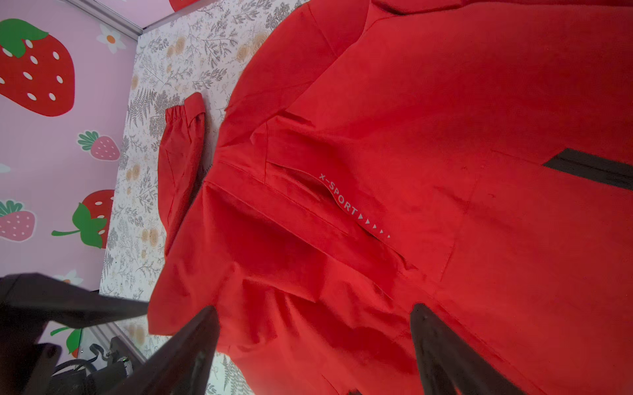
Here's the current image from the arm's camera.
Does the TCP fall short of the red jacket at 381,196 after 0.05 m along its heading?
yes
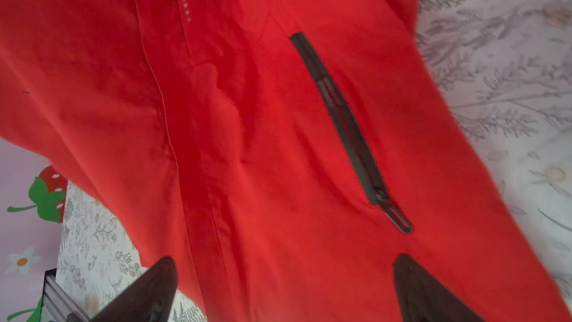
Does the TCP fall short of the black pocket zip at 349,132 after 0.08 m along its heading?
yes
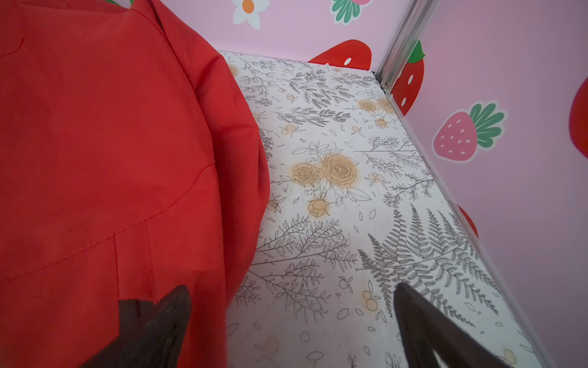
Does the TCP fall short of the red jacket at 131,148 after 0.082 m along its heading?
no
